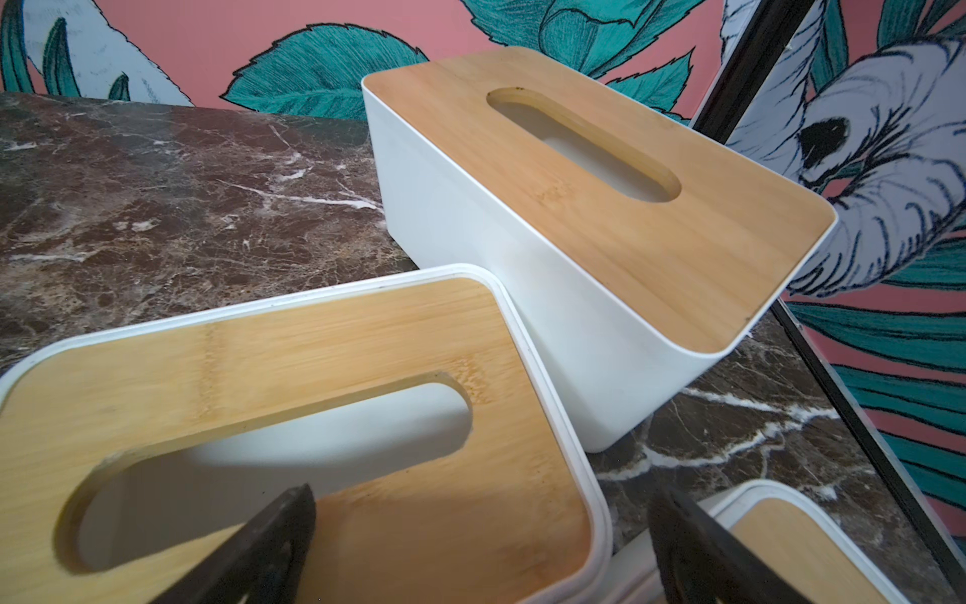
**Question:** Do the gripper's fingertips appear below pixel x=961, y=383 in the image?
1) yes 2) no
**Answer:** 1

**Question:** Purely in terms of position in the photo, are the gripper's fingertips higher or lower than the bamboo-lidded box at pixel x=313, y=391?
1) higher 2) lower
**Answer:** 2

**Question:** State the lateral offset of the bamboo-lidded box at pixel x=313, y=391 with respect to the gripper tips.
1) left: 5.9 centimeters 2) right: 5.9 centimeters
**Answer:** 1

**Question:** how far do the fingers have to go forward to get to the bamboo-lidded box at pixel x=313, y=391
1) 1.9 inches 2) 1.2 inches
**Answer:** 2

